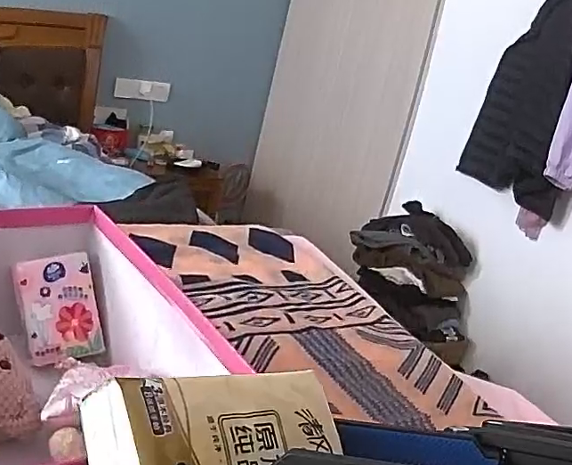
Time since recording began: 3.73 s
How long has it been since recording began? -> 3.73 s
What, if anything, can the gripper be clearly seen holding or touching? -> Nothing clearly visible
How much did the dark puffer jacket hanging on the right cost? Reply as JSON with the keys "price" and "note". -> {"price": null, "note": "The photo doesn't show what the jacket cost, so I can't tell."}
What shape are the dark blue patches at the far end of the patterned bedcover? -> Diamonds
Is the point at [312, 272] further away from the camera than the point at [516, 10]? Reply YES or NO. -> NO.
From the camera's point of view, which is nearer: the point at [339, 314] or the pack near [217, 460]? -> The pack near [217, 460].
